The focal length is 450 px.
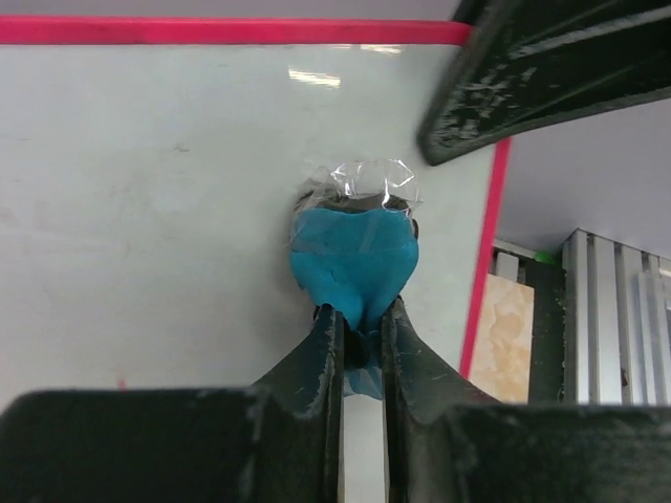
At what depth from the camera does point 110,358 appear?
0.549 feet

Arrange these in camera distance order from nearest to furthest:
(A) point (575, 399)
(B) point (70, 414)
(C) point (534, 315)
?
(B) point (70, 414) → (A) point (575, 399) → (C) point (534, 315)

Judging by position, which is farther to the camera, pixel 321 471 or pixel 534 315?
pixel 534 315

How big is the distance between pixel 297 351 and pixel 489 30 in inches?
3.74

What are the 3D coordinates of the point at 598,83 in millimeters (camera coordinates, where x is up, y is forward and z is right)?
(48, 122, 74)

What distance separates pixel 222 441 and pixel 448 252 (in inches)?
6.28

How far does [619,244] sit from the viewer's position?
1.464 feet

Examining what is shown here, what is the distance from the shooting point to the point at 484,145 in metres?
0.14

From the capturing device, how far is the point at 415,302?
0.623 feet

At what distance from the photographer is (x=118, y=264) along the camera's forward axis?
15.6cm

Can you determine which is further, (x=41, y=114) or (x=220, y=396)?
(x=41, y=114)

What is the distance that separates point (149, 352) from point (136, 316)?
0.048 feet

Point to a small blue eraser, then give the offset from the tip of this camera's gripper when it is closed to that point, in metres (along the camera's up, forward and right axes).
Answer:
[355, 257], offset (0.018, -0.029, -0.005)

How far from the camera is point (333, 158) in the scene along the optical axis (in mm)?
148

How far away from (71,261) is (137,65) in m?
0.07

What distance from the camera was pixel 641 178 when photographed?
381 millimetres

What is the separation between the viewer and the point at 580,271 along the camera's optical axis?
0.42m

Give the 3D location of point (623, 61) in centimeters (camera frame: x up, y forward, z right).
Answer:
(5.2, 11.8, 7.9)
